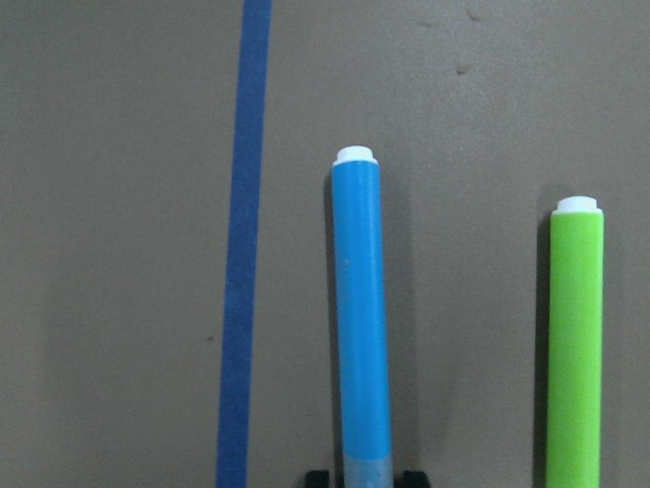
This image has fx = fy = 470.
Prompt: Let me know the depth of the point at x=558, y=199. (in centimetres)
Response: 16.4

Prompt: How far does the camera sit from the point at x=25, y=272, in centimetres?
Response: 15.9

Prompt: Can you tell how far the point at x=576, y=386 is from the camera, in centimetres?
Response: 14.6

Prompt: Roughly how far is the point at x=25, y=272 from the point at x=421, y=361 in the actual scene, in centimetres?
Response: 13.8

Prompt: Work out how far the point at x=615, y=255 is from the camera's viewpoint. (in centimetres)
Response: 16.3

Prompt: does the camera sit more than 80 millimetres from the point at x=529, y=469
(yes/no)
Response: Yes

